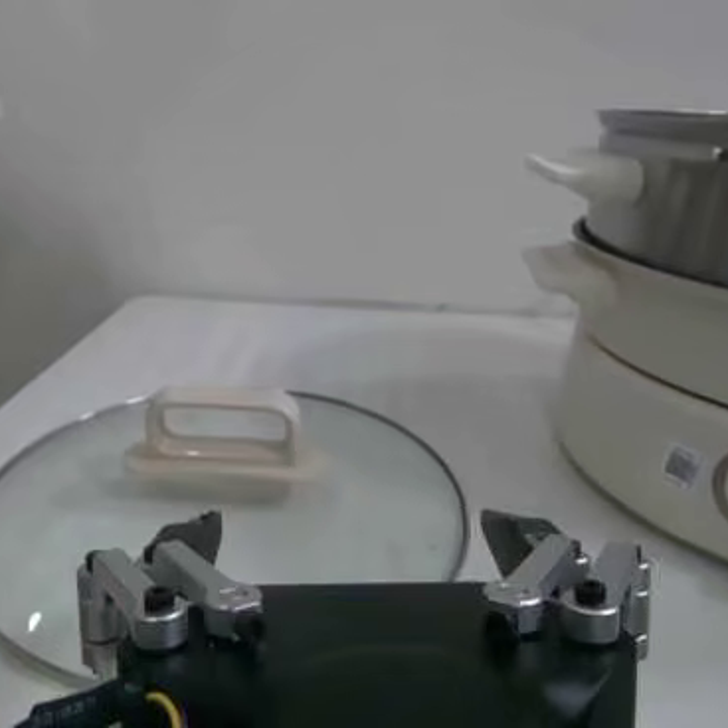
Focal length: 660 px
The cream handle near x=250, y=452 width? 4.4cm
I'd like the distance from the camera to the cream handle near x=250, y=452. 38.3cm
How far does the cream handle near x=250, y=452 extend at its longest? 9.0cm
